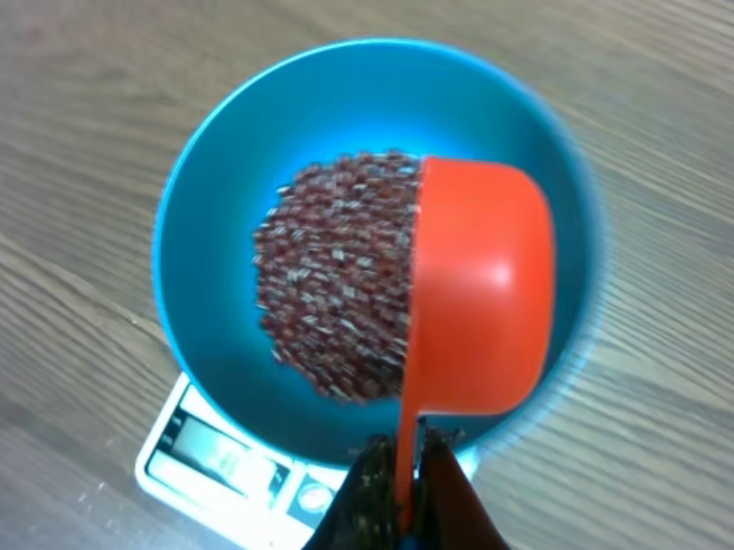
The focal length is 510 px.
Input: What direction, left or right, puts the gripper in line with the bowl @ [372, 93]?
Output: Left.
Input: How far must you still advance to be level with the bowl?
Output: 164 mm.
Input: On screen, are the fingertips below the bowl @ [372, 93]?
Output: Yes.
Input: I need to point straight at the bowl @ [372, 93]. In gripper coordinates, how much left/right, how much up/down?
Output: Left by 22 mm, up by 53 mm.
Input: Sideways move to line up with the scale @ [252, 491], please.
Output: Left by 83 mm.
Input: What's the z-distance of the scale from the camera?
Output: 249 mm.
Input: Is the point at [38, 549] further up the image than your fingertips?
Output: No.
